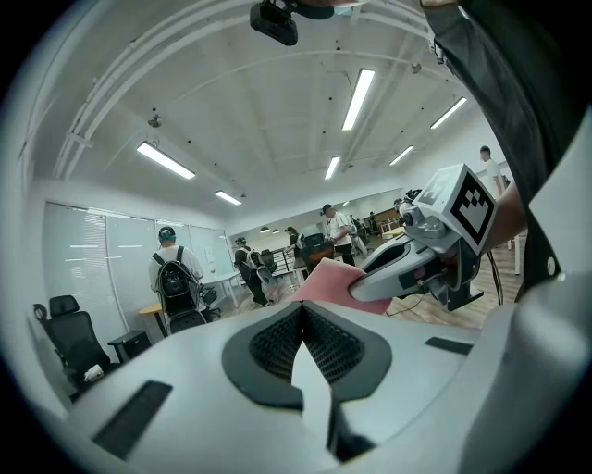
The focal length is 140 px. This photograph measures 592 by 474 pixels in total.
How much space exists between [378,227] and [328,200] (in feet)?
8.516

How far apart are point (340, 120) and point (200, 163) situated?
12.372 feet

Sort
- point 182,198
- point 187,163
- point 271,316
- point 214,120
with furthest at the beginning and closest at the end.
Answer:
point 182,198, point 187,163, point 214,120, point 271,316

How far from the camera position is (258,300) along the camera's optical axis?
10.069 ft

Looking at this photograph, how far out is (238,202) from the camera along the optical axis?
4236 mm

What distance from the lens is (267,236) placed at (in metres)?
5.404

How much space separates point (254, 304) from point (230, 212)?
369.8 centimetres

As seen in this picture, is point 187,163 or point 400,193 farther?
point 400,193

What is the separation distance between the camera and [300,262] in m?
2.473

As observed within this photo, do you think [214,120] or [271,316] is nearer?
[271,316]

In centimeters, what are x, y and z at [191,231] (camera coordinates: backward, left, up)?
(-341.6, 303.0, 6.1)

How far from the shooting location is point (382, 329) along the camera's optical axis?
6.0cm

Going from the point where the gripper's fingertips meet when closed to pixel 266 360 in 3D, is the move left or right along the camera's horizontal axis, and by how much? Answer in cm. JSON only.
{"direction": "left", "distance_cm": 2.6}

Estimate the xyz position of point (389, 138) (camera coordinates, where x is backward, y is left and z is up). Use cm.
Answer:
(-369.1, -313.6, 325.8)

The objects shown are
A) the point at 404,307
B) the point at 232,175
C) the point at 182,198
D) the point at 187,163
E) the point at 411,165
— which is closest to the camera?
the point at 404,307

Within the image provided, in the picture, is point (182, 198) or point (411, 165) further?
point (411, 165)

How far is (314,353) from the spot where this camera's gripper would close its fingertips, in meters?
0.044

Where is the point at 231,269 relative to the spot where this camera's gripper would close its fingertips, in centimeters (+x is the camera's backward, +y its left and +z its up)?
(-483.5, 251.4, -131.2)

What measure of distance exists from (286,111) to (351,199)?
13.822 ft

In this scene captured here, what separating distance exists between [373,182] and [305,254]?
542.4cm

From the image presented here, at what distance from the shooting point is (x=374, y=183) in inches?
220.78

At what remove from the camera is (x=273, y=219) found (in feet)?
17.601

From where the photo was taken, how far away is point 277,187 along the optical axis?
17.692 feet

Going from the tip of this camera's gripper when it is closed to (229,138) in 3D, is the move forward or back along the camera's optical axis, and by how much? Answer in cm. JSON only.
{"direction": "forward", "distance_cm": 262.6}

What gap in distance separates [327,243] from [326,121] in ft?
10.302

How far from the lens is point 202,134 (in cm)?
229.9

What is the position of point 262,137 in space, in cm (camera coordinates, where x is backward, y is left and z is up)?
(-305.2, 88.9, 243.0)
